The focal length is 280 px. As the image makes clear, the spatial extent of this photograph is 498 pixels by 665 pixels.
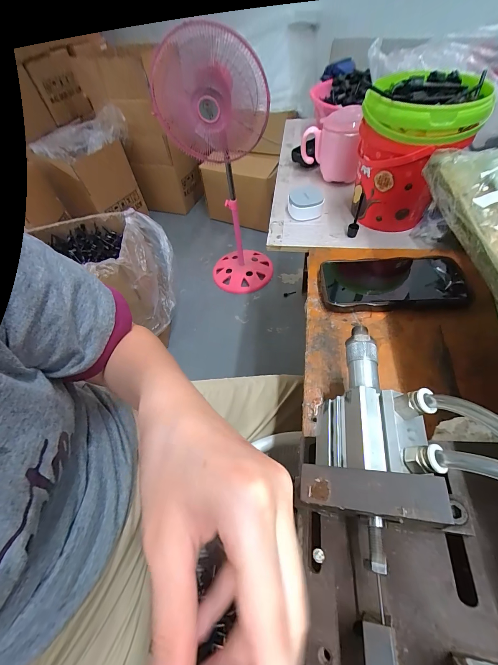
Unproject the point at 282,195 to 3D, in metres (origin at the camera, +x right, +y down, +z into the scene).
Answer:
(0.059, -0.241, 0.488)

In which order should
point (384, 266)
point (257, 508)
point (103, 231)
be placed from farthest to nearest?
point (103, 231), point (384, 266), point (257, 508)

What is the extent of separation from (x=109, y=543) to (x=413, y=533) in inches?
11.77

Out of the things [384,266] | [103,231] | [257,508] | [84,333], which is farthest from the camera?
[103,231]

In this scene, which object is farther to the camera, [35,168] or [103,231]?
[35,168]

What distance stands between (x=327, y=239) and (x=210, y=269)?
1.153 metres

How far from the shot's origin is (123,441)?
357 millimetres

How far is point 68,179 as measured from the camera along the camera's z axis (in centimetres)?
140.0

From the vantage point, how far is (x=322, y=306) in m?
0.342

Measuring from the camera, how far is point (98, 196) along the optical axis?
159.4 centimetres

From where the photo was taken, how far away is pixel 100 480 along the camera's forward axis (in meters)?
0.307

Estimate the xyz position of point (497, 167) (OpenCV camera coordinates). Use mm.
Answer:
(197, -131, 221)

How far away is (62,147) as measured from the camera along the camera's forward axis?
5.146 feet

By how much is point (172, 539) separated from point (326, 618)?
5.29 inches

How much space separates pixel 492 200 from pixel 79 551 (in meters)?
0.476

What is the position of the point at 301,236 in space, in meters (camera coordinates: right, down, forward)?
(0.083, -0.154, 0.443)

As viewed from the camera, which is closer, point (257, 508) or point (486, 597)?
point (257, 508)

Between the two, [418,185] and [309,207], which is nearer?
[418,185]

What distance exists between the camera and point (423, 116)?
29.4 cm

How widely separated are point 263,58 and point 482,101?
109.1 cm

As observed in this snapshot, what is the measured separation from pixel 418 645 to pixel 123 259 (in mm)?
951

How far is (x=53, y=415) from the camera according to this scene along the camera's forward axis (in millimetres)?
223

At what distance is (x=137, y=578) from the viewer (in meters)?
0.329
